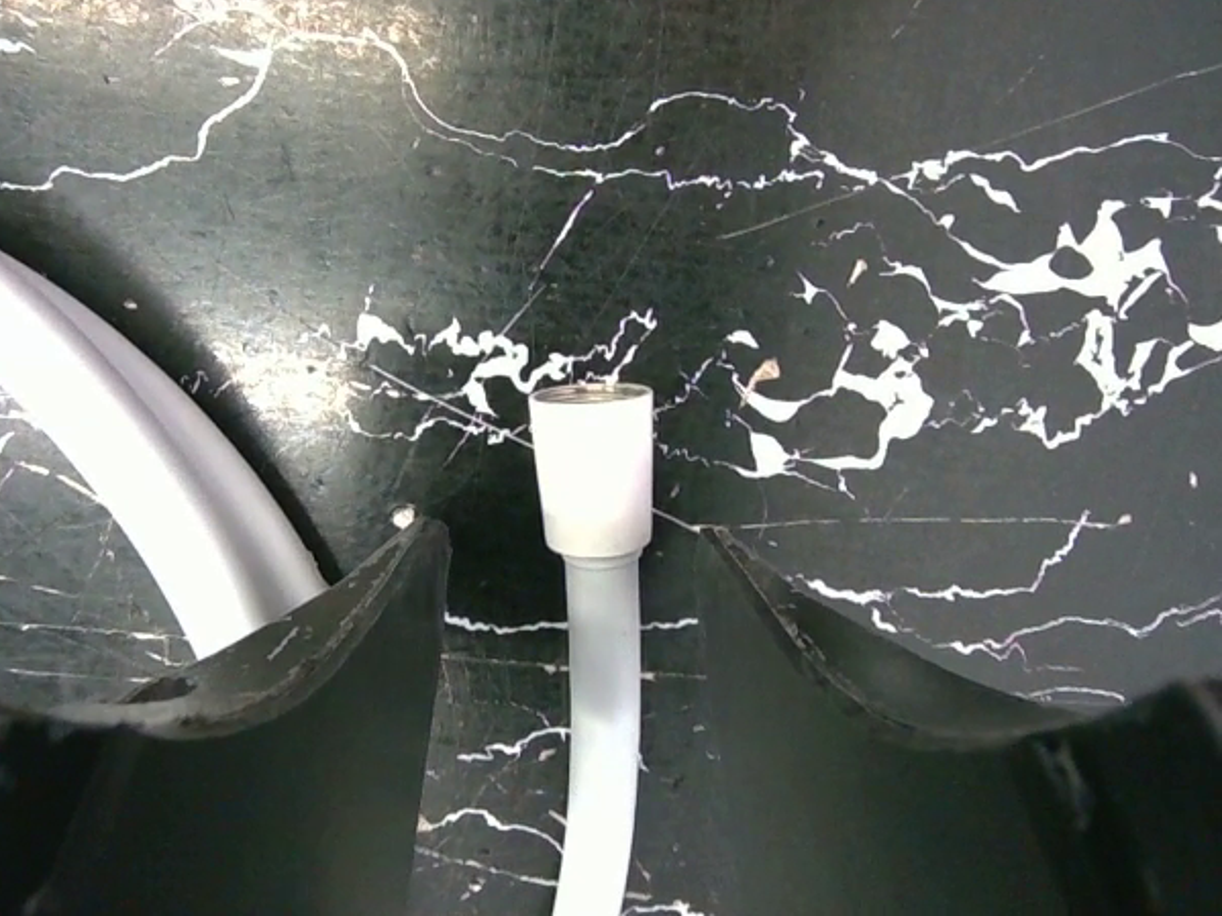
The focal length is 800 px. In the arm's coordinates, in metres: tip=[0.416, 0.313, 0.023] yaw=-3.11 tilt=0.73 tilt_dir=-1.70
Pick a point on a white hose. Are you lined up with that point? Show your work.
White hose: at (231, 568)
Where the gripper would land if lowered straight down: (567, 539)
Gap right in the picture ≈ -0.058 m
Gap up in the picture ≈ 0.000 m
Picture right, in the arm's axes = (cos(yaw), sin(yaw)) = (cos(-3.11), sin(-3.11)) = (-1.000, -0.032)
Picture up, in the arm's axes = (-sin(yaw), cos(yaw)) = (0.032, -1.000)
Move = gap right · picture right + gap up · picture up = -0.058 · (-1.000, -0.032) + 0.000 · (0.032, -1.000) = (0.058, 0.002) m
New position = tip + move = (0.416, 0.313) + (0.058, 0.002) = (0.474, 0.315) m
Distance to move = √(0.058² + 0.002²) = 0.058 m
Lined up (within 0.02 m)? 0.058 ≥ 0.02, so no
